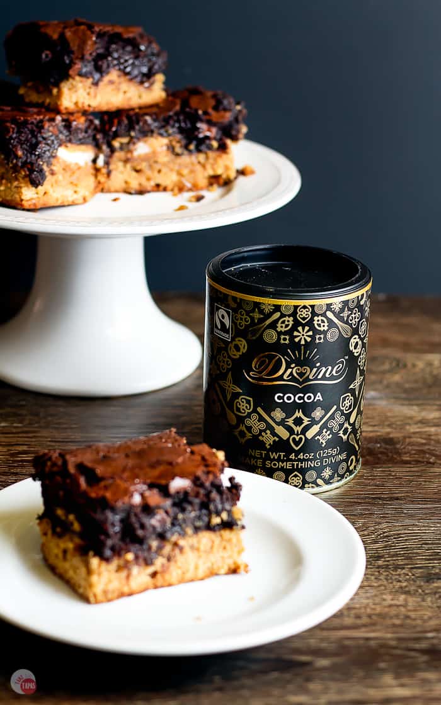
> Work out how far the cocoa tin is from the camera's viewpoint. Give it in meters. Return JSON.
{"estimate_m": 0.631}
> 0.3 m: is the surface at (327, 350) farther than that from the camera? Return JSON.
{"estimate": true}
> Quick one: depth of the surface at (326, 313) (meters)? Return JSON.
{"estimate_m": 0.626}
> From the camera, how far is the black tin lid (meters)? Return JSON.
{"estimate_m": 0.662}
